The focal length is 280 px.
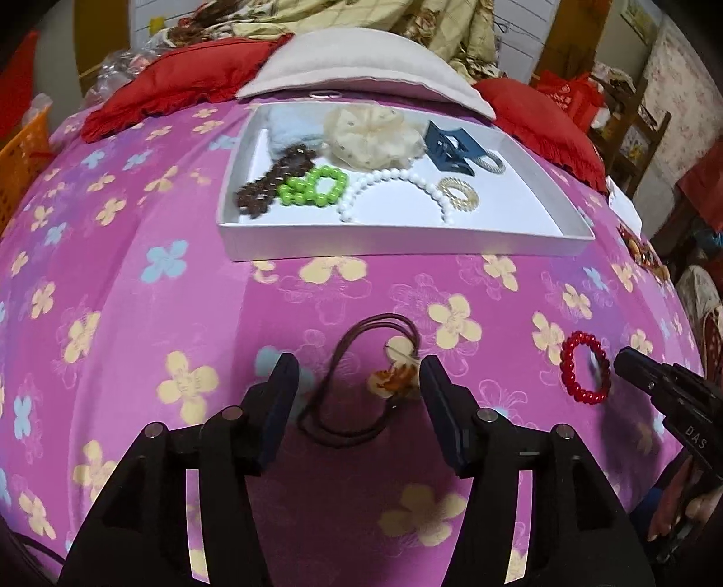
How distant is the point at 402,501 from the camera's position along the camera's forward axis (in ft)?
0.35

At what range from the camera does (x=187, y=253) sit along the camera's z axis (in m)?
0.17

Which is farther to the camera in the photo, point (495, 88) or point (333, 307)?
point (495, 88)

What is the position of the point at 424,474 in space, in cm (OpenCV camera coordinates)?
(3.4, 9.0, 11.6)

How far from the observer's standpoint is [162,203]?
0.18 m

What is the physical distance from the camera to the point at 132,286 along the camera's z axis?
5.64 inches

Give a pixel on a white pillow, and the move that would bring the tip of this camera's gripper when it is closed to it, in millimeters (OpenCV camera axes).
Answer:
[362, 63], offset (7, -390, 187)

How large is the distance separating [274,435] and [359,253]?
0.13 metres

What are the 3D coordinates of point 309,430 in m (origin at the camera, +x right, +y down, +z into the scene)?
(-0.023, 0.065, 0.122)

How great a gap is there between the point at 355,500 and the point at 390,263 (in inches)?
5.67

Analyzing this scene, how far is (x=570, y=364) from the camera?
15.7 centimetres

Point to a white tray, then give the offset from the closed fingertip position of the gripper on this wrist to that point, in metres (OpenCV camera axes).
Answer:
(406, 246), offset (0.033, -0.068, 0.051)

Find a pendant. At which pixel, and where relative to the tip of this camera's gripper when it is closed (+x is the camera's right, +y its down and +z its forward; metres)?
(397,379), offset (0.021, 0.009, 0.011)

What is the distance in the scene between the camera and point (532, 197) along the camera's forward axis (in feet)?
0.92

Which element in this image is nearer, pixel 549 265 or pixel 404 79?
pixel 549 265

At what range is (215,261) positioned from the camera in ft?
0.54

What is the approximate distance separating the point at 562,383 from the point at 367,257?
6.64 inches

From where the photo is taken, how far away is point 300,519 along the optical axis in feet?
0.32

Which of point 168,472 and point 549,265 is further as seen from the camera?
point 549,265

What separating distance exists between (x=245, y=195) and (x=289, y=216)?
1.48 inches
